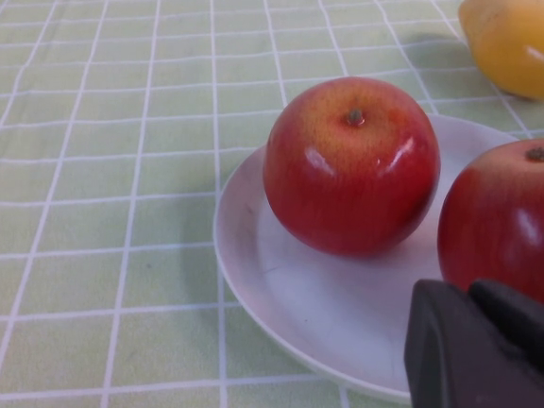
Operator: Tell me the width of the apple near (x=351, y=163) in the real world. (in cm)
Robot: Around 7.5 cm.
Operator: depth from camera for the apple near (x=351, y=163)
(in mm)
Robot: Around 232 mm.
